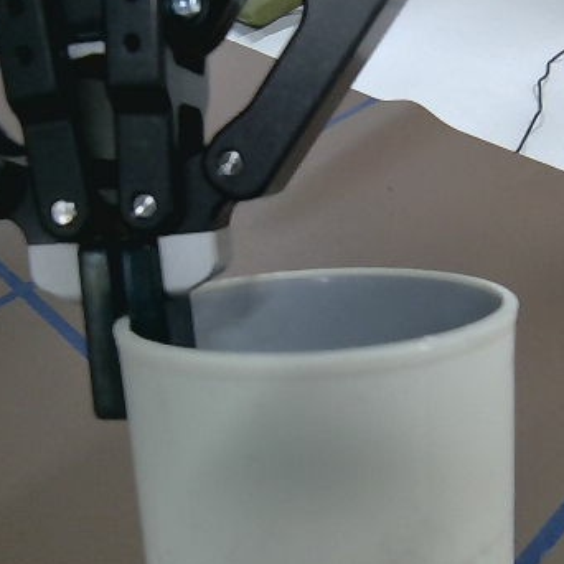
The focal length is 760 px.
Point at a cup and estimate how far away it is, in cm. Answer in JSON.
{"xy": [325, 447], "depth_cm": 15.0}
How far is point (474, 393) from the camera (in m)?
0.159
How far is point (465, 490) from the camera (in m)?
0.162
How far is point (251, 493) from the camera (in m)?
0.154
